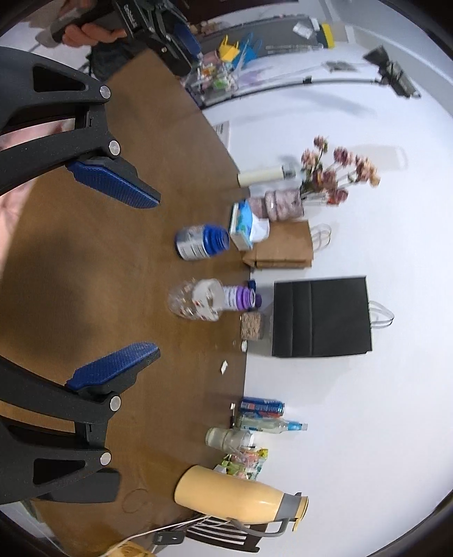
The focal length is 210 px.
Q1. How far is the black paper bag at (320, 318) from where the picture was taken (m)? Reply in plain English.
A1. 0.593 metres.

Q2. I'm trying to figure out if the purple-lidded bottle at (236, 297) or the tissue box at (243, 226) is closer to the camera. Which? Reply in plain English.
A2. That would be the purple-lidded bottle.

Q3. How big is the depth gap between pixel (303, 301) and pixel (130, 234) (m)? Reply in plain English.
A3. It's 0.321 metres deeper.

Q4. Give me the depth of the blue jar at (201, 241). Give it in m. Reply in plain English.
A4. Depth: 0.390 metres.

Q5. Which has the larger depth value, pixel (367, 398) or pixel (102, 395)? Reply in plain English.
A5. I'd go with pixel (367, 398).

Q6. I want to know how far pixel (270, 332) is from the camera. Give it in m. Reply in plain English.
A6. I'd say 0.745 metres.

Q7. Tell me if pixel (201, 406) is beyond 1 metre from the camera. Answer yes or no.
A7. No.

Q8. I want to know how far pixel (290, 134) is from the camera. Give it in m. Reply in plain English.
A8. It's about 0.995 metres away.

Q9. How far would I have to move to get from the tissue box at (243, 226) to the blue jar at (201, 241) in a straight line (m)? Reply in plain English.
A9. Roughly 0.311 metres in a straight line.

